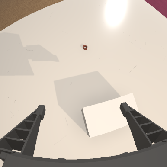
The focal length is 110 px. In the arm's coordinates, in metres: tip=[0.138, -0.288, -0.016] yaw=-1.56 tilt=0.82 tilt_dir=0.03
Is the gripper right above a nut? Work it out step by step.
Nut: pixel (84, 46)
Going straight down, the gripper lands at: (81, 112)
Offset right in the picture ≈ 0.016 m
Offset up in the picture ≈ 0.143 m
Picture right, in the arm's axes = (cos(yaw), sin(yaw)) = (cos(-1.56), sin(-1.56)) = (0.011, -1.000)
Picture up, in the arm's axes = (-sin(yaw), cos(yaw)) = (1.000, 0.011)
Move = offset right * picture right + offset up * picture up = 0.016 * (0.011, -1.000) + 0.143 * (1.000, 0.011) = (0.143, -0.014) m
Target = tip + move = (0.138, -0.288) + (0.143, -0.014) = (0.281, -0.302) m
Distance to move = sqrt(0.143^2 + (-0.014)^2) = 0.144 m
Lined up (within 0.02 m)? 0.144 >= 0.02, so no
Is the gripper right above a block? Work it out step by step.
Block: pixel (106, 115)
Going straight down, the gripper lands at: (81, 112)
Offset right in the picture ≈ 0.036 m
Offset up in the picture ≈ -0.009 m
Picture right, in the arm's axes = (cos(yaw), sin(yaw)) = (cos(-1.56), sin(-1.56)) = (0.011, -1.000)
Picture up, in the arm's axes = (-sin(yaw), cos(yaw)) = (1.000, 0.011)
Move = offset right * picture right + offset up * picture up = 0.036 * (0.011, -1.000) + (-0.009) * (1.000, 0.011) = (-0.009, -0.036) m
Target = tip + move = (0.138, -0.288) + (-0.009, -0.036) = (0.129, -0.324) m
Distance to move = sqrt((-0.009)^2 + (-0.036)^2) = 0.037 m
Lined up (within 0.02 m)? 0.037 >= 0.02, so no
